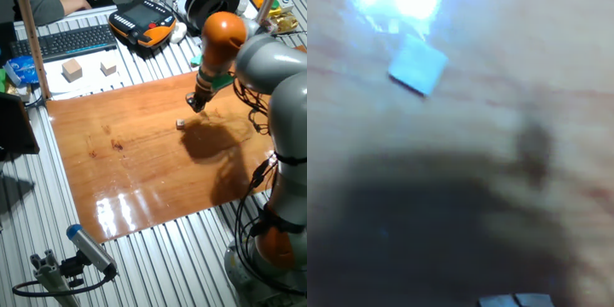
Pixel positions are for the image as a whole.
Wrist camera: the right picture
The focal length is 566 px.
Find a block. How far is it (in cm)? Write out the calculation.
Position in the image: (417, 65)
Endpoints: (396, 54), (439, 77)
Span in the image = √((439 - 396)² + (77 - 54)²) = 49 px
True span ≈ 3.4 cm
Depth = focal length · true span / span in the image = 566 · 3.4 / 49 = 39.3 cm
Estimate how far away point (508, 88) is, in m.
0.407
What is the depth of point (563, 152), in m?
0.419
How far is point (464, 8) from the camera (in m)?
0.394
